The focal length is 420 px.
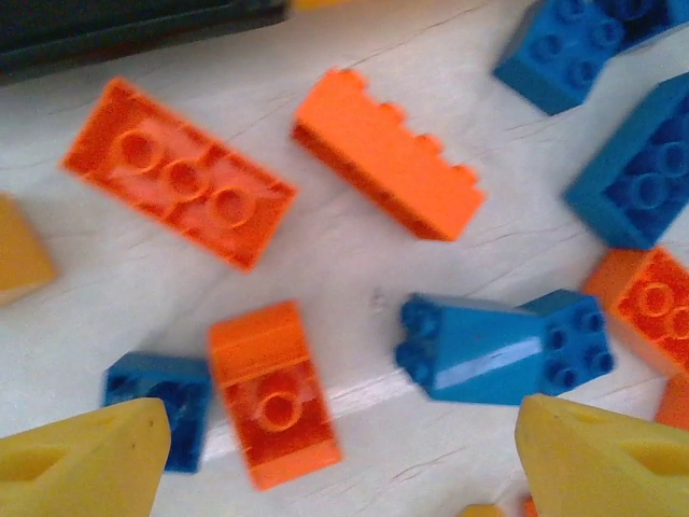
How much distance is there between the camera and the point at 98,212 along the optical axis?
5.74 inches

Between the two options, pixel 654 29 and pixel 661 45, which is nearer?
pixel 654 29

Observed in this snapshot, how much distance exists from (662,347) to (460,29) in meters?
0.148

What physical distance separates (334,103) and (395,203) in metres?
0.037

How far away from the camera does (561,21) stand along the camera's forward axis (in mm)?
149

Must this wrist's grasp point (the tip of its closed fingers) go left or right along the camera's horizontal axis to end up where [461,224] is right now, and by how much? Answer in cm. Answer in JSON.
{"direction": "right", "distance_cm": 3.8}

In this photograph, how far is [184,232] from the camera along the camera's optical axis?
128 mm

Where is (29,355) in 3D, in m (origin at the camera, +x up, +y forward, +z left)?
(-0.033, 0.146, 0.108)

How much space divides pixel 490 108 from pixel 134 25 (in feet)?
0.417

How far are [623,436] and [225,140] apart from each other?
0.459 feet

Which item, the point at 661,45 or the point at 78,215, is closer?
the point at 78,215

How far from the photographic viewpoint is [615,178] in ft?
0.516

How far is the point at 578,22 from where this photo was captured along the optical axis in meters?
0.150

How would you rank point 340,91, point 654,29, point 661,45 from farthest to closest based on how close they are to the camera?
point 661,45
point 654,29
point 340,91

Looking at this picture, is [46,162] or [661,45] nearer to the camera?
[46,162]

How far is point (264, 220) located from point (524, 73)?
0.359 feet

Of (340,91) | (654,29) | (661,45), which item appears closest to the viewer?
(340,91)

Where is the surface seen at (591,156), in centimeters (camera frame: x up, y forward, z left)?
(4.3, 17.5, -10.6)

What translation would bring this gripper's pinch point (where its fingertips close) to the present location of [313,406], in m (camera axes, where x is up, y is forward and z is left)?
(-0.015, 0.051, 0.009)

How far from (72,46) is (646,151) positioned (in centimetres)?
19.4

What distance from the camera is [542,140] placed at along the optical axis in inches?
6.73

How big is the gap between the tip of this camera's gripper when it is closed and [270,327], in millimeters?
55

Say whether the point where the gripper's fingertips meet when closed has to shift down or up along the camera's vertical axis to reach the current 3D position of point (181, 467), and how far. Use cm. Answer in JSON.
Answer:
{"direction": "down", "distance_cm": 3.2}

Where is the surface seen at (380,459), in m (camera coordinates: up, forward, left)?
(-0.080, 0.170, -0.017)

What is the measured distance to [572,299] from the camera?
6.36 inches

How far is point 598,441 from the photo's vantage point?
0.225 ft

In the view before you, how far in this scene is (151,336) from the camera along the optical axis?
15.2 cm
